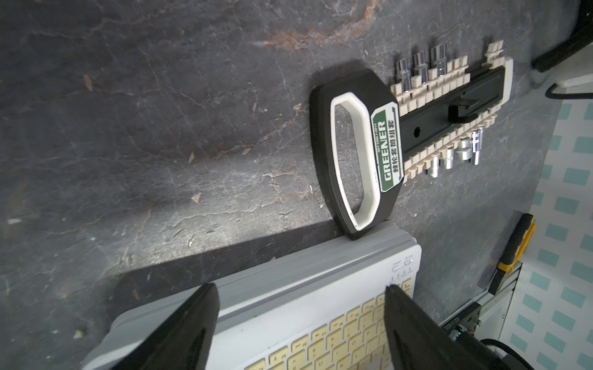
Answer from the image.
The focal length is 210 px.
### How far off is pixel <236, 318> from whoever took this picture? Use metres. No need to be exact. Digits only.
0.13

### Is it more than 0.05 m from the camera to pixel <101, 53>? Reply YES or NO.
YES

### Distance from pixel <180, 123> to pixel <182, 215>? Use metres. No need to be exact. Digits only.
0.05

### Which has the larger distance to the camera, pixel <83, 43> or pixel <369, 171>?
pixel <369, 171>

